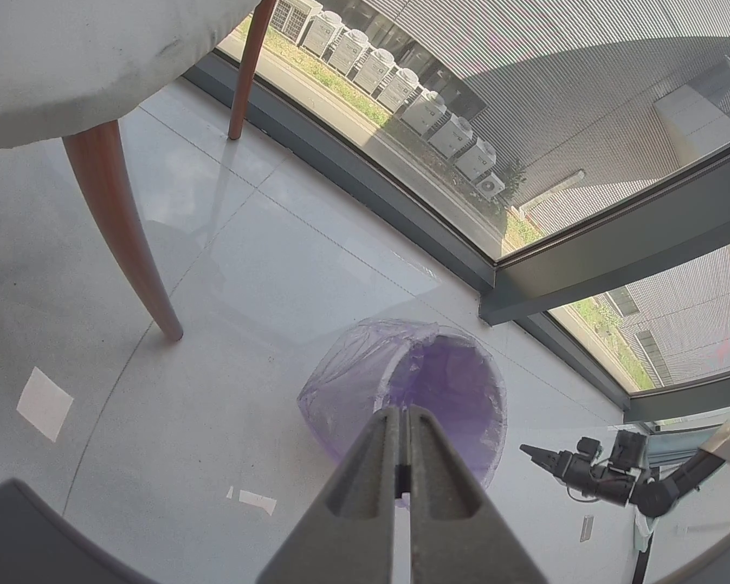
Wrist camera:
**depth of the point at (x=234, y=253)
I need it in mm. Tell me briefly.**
Around 480 millimetres.

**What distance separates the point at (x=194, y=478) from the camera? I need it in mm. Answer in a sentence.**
The depth is 353 millimetres.

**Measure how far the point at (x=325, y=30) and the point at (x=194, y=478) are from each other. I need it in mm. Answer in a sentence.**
I'd say 814 millimetres.

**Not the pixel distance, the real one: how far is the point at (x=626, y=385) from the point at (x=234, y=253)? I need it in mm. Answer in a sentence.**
I'd say 1900 millimetres.

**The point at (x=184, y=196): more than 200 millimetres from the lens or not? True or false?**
True

